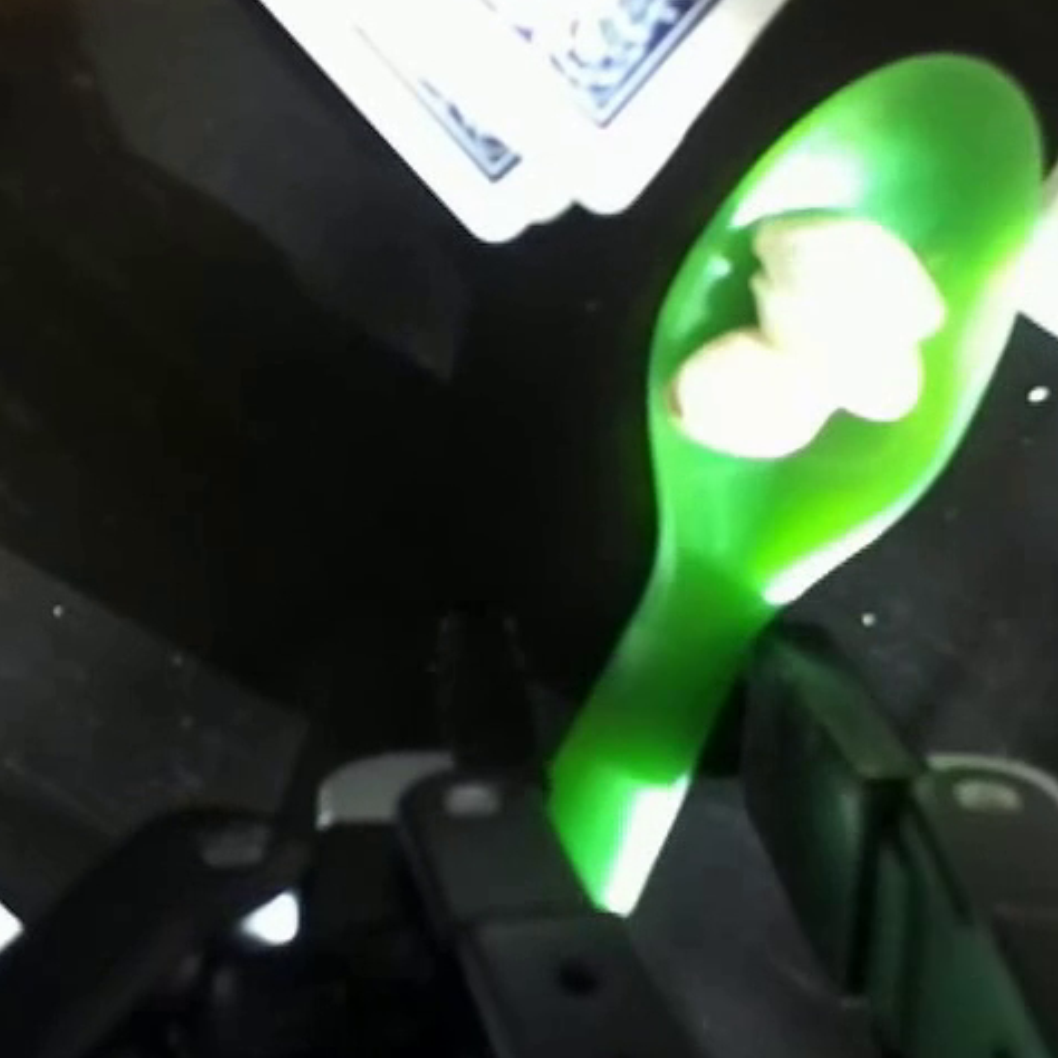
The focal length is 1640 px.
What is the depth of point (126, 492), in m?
0.169
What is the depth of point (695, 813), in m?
0.176
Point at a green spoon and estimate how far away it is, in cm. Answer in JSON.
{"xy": [916, 152], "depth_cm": 15.2}
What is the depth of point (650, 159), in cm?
16.3
